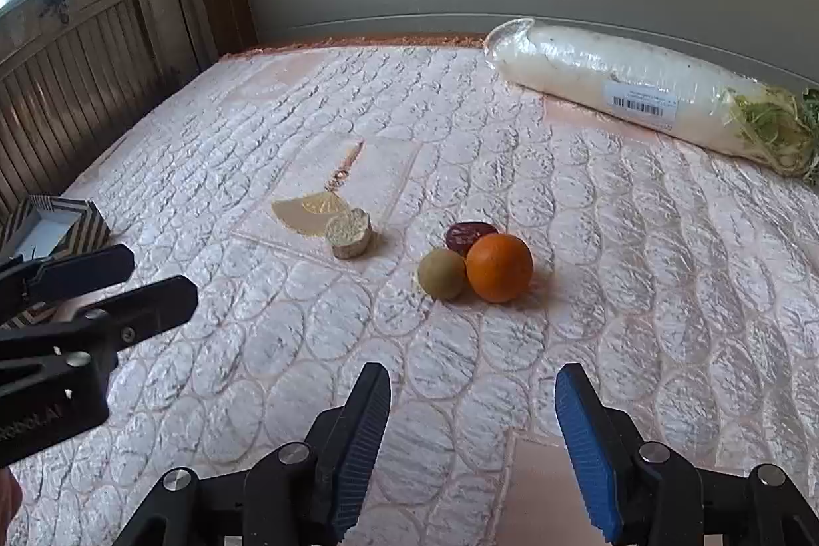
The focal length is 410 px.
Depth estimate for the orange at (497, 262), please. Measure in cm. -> approx. 18.5cm
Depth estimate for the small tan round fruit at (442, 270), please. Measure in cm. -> approx. 19.3cm
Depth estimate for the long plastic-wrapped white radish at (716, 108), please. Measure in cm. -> approx. 24.8cm
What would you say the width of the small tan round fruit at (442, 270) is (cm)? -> approx. 2.3cm
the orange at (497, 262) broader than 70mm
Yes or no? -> no
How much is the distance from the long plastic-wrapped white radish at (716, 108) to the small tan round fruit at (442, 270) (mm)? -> approx. 238mm
